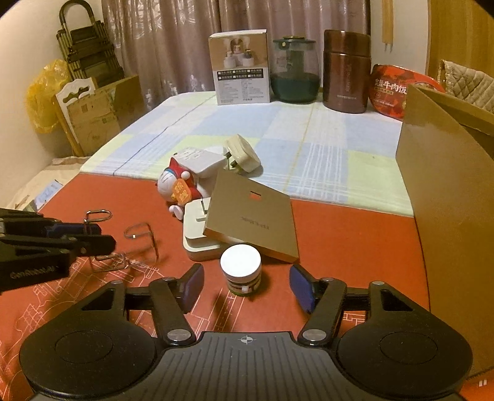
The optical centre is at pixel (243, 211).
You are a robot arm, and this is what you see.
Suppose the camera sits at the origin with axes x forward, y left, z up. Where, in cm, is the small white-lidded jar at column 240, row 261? 17.3, 0.4, -3.6
